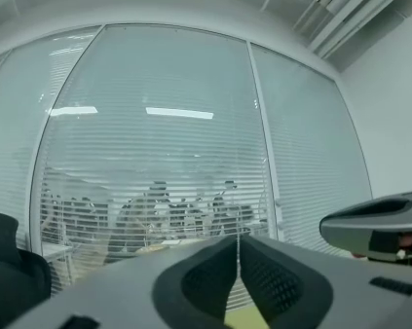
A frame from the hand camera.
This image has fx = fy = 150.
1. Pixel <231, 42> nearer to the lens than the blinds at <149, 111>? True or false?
False.
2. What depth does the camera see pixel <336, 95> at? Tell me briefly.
97.1 centimetres from the camera.
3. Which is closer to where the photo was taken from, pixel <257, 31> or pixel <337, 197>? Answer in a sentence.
It's pixel <337, 197>.
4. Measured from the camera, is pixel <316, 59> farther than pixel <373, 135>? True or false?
True.
